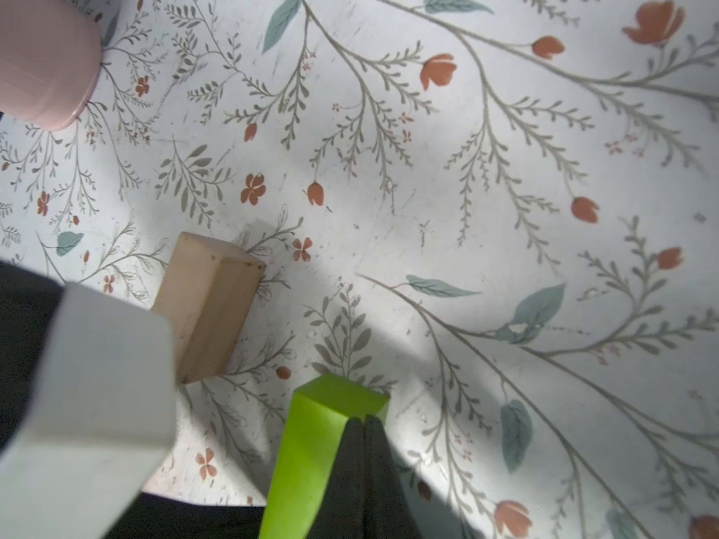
sensor-to-pixel x=242, y=26 distance ... 180 millimeters
shallower of pixel x=358, y=77 and pixel x=463, y=375 ... Pixel x=463, y=375
point-to-point distance pixel x=463, y=375–pixel x=242, y=26 ... 215 millimeters
dist pixel x=377, y=128 to pixel x=358, y=77 ... 28 millimeters
lens-to-pixel x=359, y=163 distance ... 142 millimeters
distance from camera to pixel x=377, y=128 ... 140 millimeters
